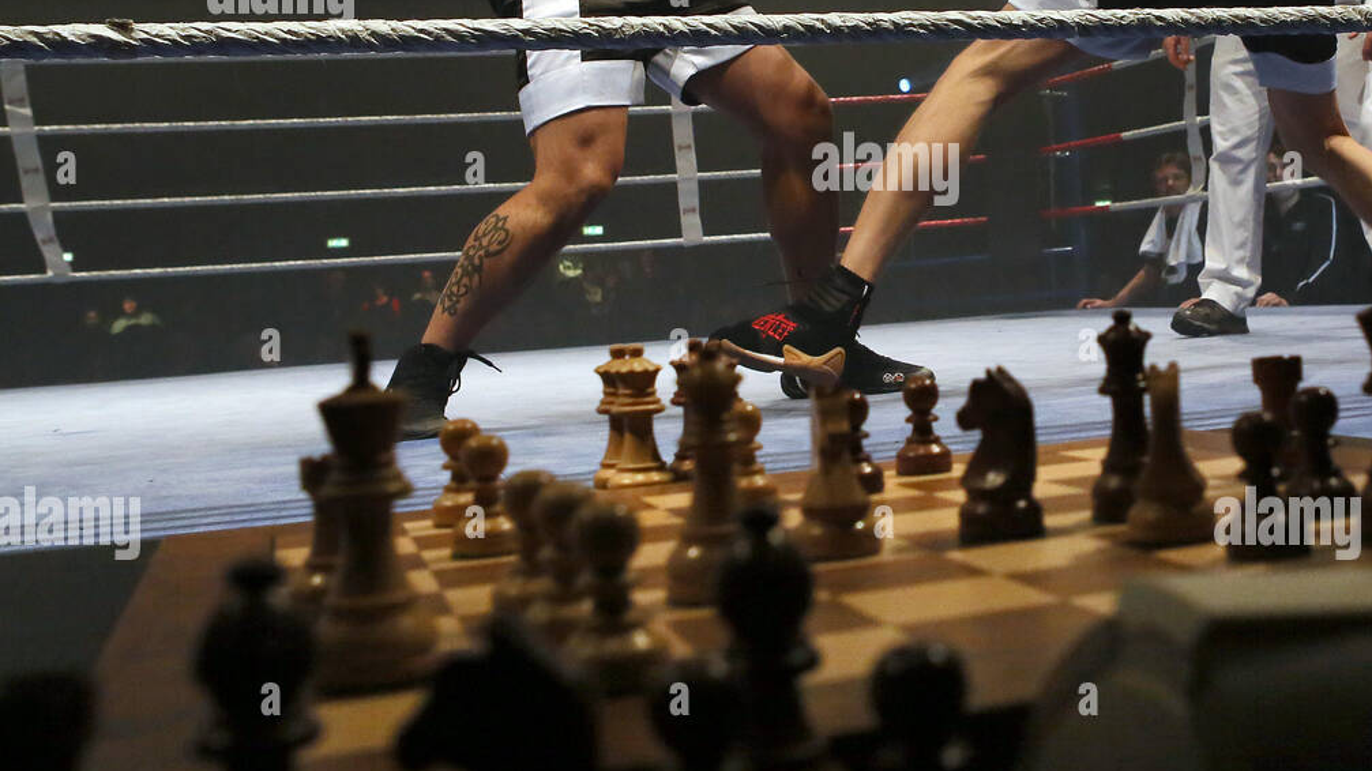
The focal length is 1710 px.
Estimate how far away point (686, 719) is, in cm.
104.8
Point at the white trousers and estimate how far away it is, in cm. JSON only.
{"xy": [1250, 165], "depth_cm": 485.2}
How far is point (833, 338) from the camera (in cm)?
294.8
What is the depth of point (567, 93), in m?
2.873
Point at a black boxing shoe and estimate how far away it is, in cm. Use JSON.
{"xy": [803, 331], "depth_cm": 293.2}
